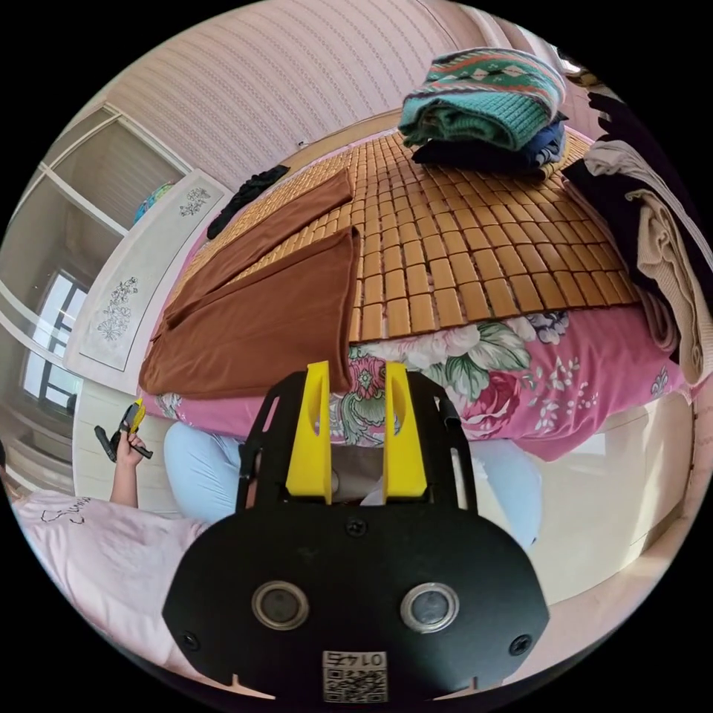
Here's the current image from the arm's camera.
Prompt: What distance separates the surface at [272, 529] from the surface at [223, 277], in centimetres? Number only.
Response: 56.1

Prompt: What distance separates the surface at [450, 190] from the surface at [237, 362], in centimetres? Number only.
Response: 38.0

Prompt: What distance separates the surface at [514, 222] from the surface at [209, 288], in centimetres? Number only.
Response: 62.7

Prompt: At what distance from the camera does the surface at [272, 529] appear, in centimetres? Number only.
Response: 4.2

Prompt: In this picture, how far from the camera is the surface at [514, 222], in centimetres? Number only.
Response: 15.2

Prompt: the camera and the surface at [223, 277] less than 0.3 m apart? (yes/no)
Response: no

